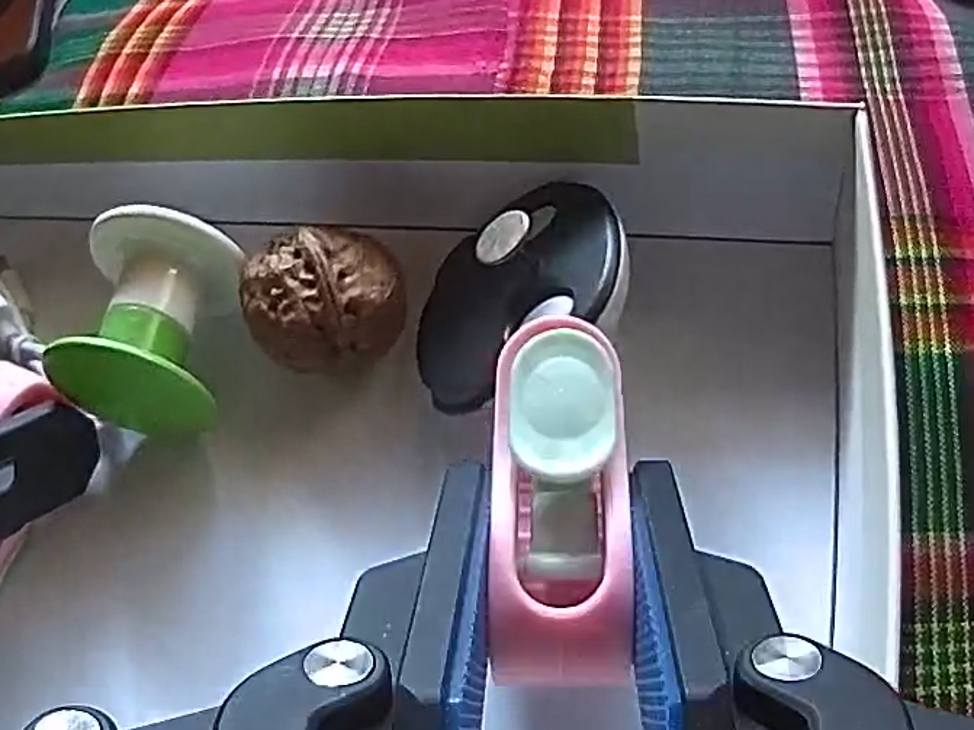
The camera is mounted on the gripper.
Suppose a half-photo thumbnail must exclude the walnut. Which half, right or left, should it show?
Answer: Right.
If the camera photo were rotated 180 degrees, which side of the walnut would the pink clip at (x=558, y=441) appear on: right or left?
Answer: Left.
